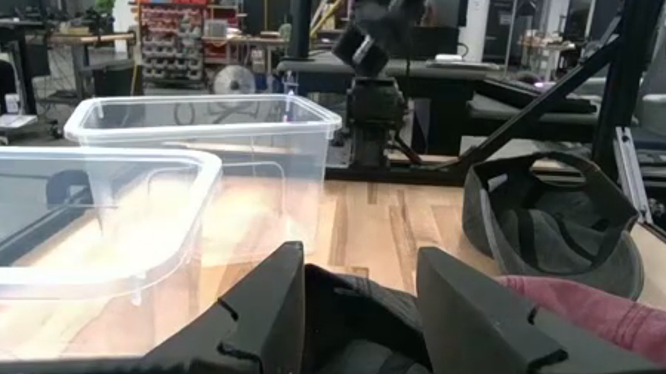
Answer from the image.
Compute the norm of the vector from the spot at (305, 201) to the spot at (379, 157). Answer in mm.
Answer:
251 millimeters.
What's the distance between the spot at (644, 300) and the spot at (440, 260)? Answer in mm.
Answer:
424 millimeters.
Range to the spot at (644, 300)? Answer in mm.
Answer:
426 millimeters.
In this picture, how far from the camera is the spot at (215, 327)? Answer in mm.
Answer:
67 millimeters.
